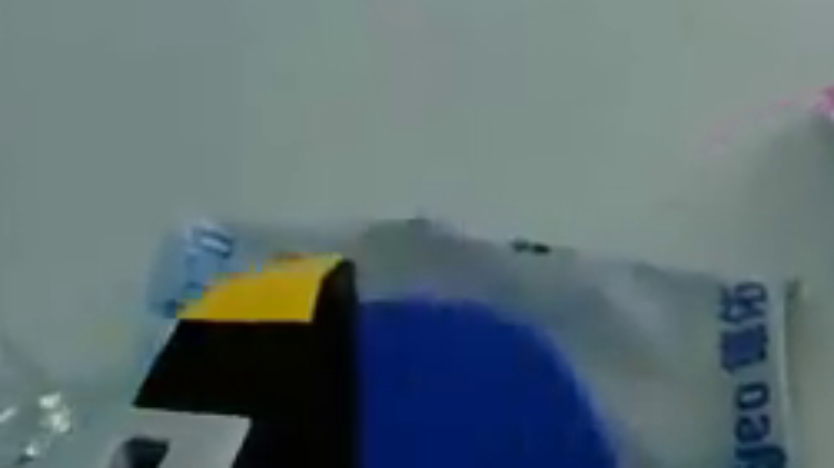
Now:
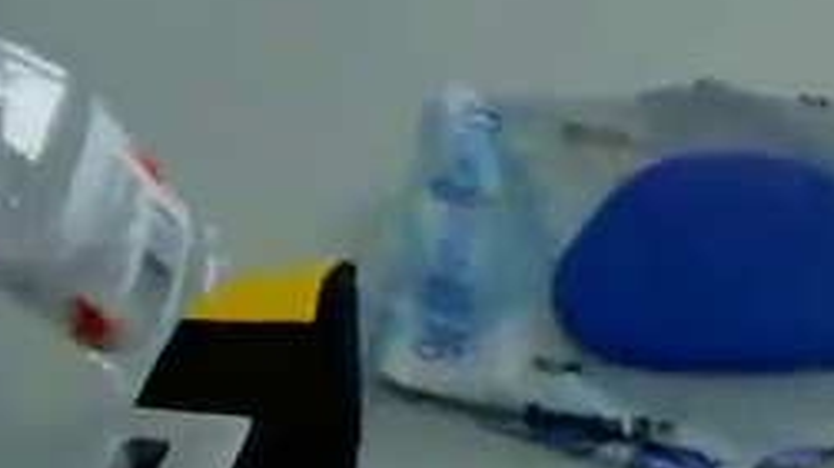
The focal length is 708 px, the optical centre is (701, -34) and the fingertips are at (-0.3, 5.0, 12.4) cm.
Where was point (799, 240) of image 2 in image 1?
[482, 406]
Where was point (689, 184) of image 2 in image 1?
[385, 331]
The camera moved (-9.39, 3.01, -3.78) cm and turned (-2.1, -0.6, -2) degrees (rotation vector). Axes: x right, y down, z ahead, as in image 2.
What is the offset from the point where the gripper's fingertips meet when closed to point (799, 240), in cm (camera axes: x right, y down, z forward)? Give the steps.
Same point in image 1: (482, 406)
Lens distortion: too large to triangulate
Estimated depth ≈ 20.7 cm
Right of the camera ≈ 3.0 cm
Down from the camera ≈ 8.5 cm
From the fingertips = (right, down, depth) - fingertips = (3.0, 8.5, 20.7) - (-0.3, 5.0, 12.4) = (3.3, 3.5, 8.3) cm
Would closing now pinch that exact spot? no
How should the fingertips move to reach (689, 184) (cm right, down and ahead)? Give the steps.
Same point in image 1: (385, 331)
Lens distortion: too large to triangulate
Estimated depth ≈ 22.2 cm
Right of the camera ≈ -0.4 cm
Down from the camera ≈ 7.1 cm
From the fingertips = (right, down, depth) - fingertips = (-0.4, 7.1, 22.2) - (-0.3, 5.0, 12.4) = (-0.1, 2.1, 9.8) cm
Would closing now pinch that exact spot? no
